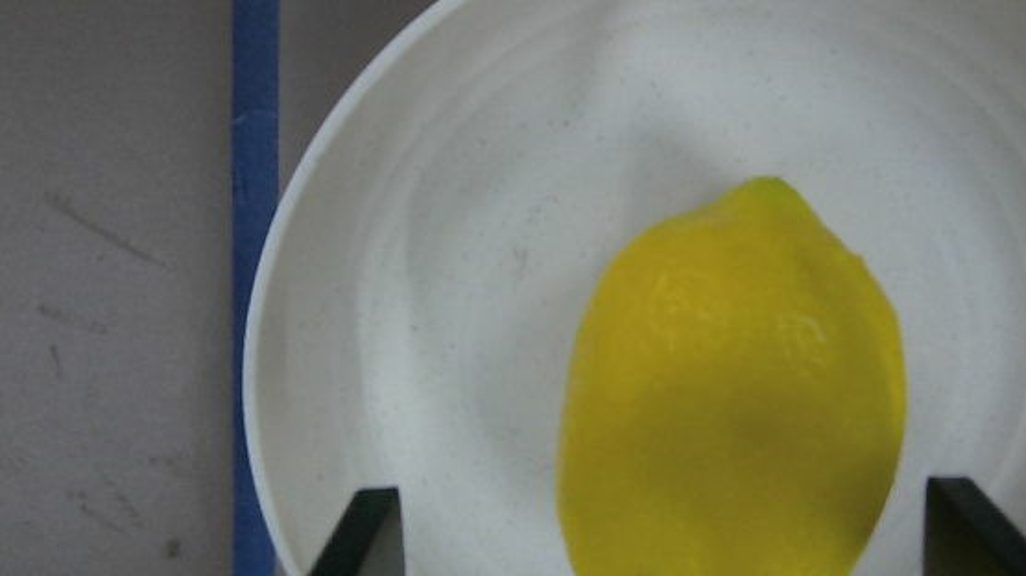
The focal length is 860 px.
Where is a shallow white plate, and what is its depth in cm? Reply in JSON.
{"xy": [462, 211], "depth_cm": 18.5}
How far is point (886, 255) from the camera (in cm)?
19.2
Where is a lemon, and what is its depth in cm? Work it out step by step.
Pixel: (735, 412)
Endpoints: (563, 406), (906, 406)
Apparent size = 906 − 563 = 343 px
True size ≈ 5.9 cm
Depth = focal length × true size ÷ apparent size = 860 × 5.9 ÷ 343 = 14.8 cm
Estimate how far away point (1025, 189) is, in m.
0.185
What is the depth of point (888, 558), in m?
0.203
